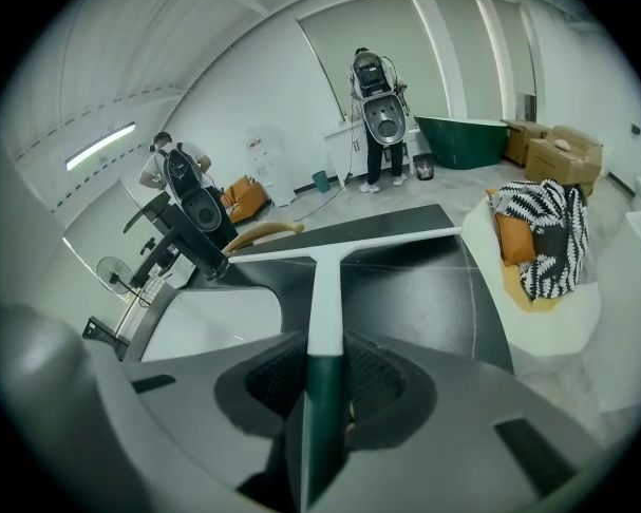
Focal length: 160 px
Seen from the camera, the black counter located at column 433, row 292 lies at a depth of 11.1cm.
When pixel column 377, row 258 and pixel column 268, row 191 are compared by distance to the camera, the closer is pixel column 377, row 258.
The range from the camera to pixel column 460, row 265 is 11.2cm.
The camera is separated from pixel column 324, row 214 by 181.5cm.
Pixel column 460, row 265 and the black counter located at column 433, row 292 are 3.8cm apart.
